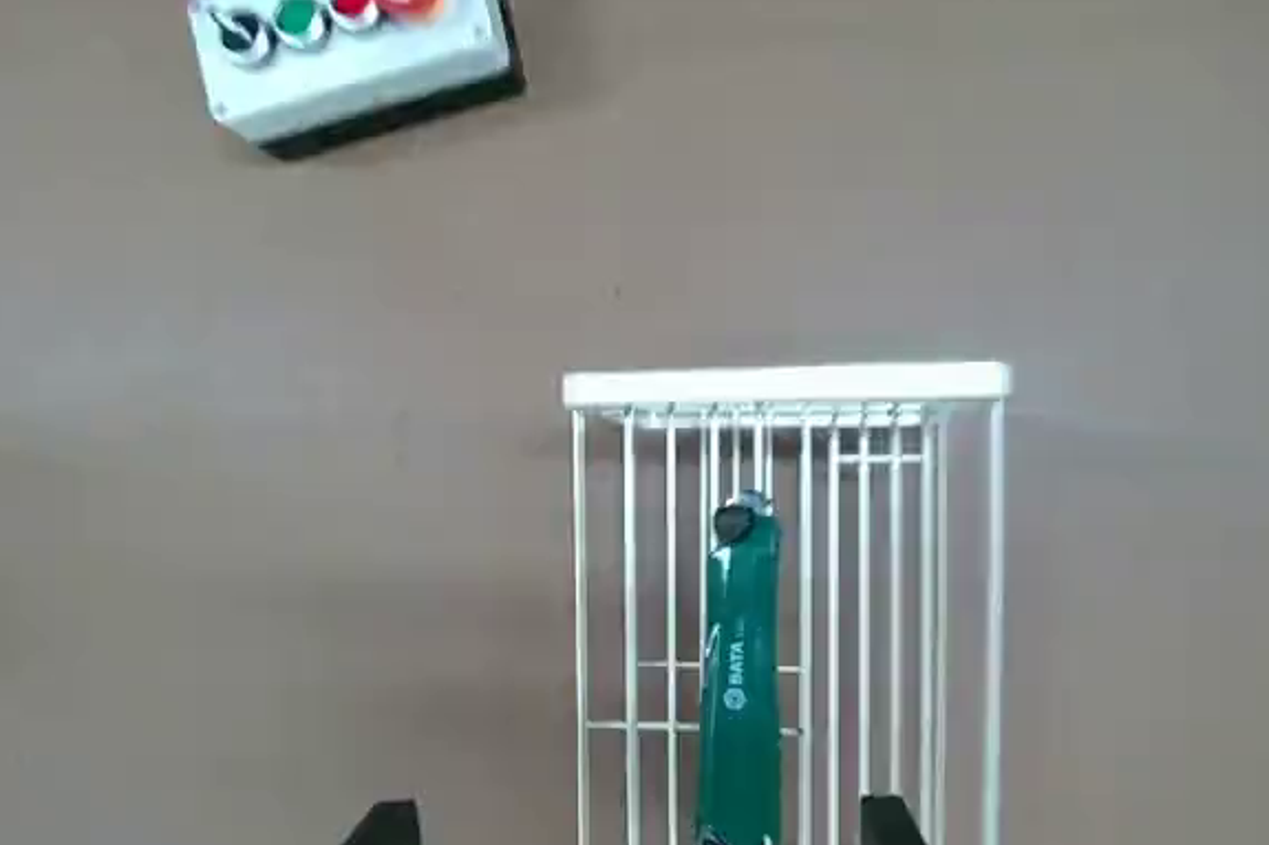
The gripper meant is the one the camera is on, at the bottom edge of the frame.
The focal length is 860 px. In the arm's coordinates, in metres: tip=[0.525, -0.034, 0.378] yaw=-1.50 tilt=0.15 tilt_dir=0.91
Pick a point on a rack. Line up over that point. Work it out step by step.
Rack: at (784, 384)
Going straight down, the gripper lands at: (730, 633)
Gap right in the image ~ 0.022 m
Gap up in the image ~ 0.102 m
Image right, in the arm's axes = (cos(yaw), sin(yaw)) = (cos(-1.50), sin(-1.50)) = (0.071, -0.997)
Image up, in the arm's axes = (-sin(yaw), cos(yaw)) = (0.997, 0.071)
Move = gap right * image right + gap up * image up = 0.022 * (0.071, -0.997) + 0.102 * (0.997, 0.071) = (0.103, -0.015) m
New position = tip + move = (0.525, -0.034) + (0.103, -0.015) = (0.628, -0.049) m
Length of the move = sqrt(0.103**2 + (-0.015)**2) = 0.104 m
Lined up already (within 0.02 m)? 0.104 >= 0.02, so no
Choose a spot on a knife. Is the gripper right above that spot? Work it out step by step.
Knife: at (740, 693)
Going straight down, the gripper lands at: (730, 633)
Gap right in the image ~ 0.004 m
Gap up in the image ~ -0.023 m
Image right, in the arm's axes = (cos(yaw), sin(yaw)) = (cos(-1.50), sin(-1.50)) = (0.071, -0.997)
Image up, in the arm's axes = (-sin(yaw), cos(yaw)) = (0.997, 0.071)
Move = gap right * image right + gap up * image up = 0.004 * (0.071, -0.997) + (-0.023) * (0.997, 0.071) = (-0.023, -0.006) m
New position = tip + move = (0.525, -0.034) + (-0.023, -0.006) = (0.502, -0.040) m
Length of the move = sqrt((-0.023)**2 + (-0.006)**2) = 0.024 m
Lined up (within 0.02 m)? 0.024 >= 0.02, so no
